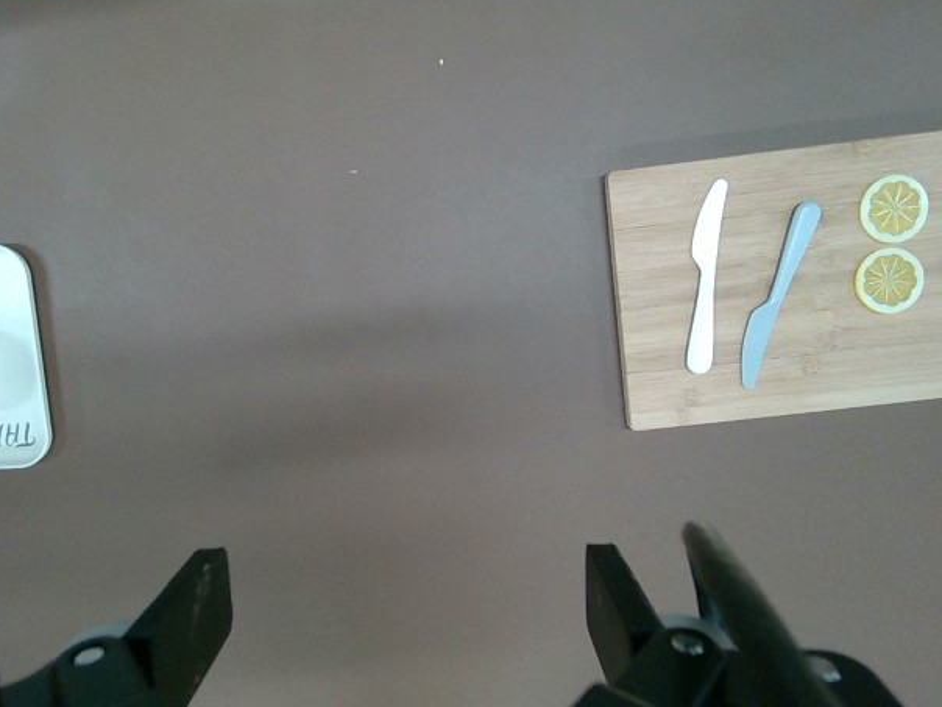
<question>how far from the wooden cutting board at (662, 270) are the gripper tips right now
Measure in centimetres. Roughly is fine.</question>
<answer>45 centimetres</answer>
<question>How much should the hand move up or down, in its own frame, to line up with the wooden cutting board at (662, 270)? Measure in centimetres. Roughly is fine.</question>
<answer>up: 7 centimetres</answer>
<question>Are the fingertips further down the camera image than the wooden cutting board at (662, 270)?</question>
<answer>yes</answer>
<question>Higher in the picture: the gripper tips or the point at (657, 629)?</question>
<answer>the gripper tips</answer>
